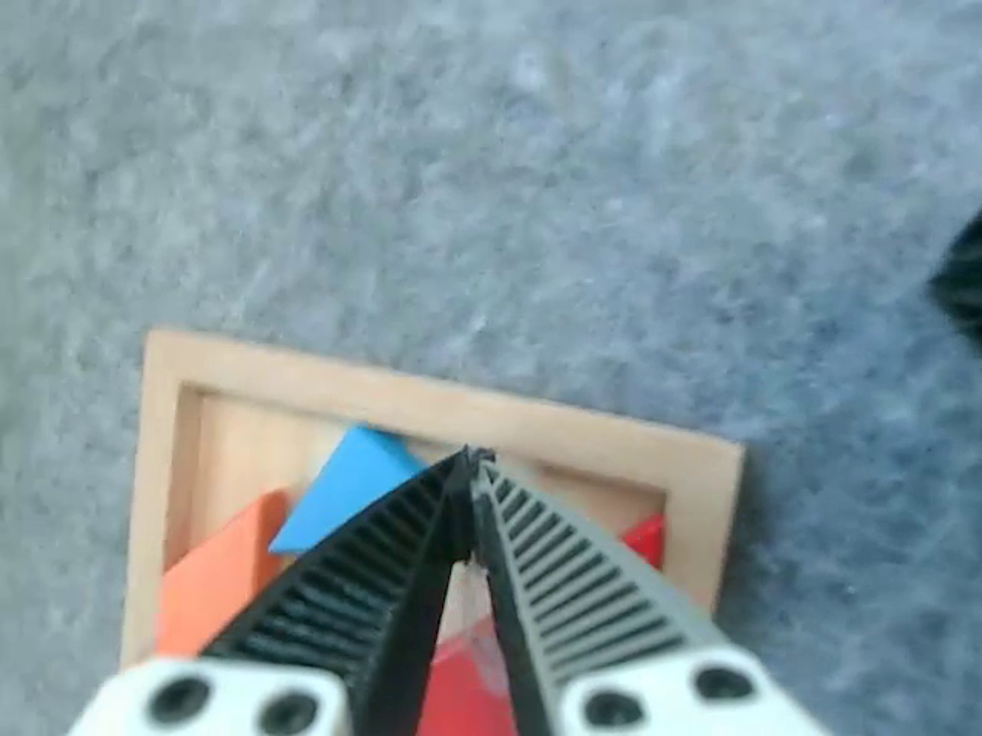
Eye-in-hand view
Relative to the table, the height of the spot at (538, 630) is 47 millimeters.
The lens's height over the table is 124 millimeters.
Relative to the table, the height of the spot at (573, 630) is 46 millimeters.
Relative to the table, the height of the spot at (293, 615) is 52 millimeters.
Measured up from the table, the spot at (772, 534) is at 0 millimeters.
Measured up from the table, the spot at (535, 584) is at 39 millimeters.
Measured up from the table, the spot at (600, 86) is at 0 millimeters.
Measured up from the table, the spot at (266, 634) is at 55 millimeters.
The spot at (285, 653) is 58 millimeters above the table.
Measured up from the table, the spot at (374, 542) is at 36 millimeters.
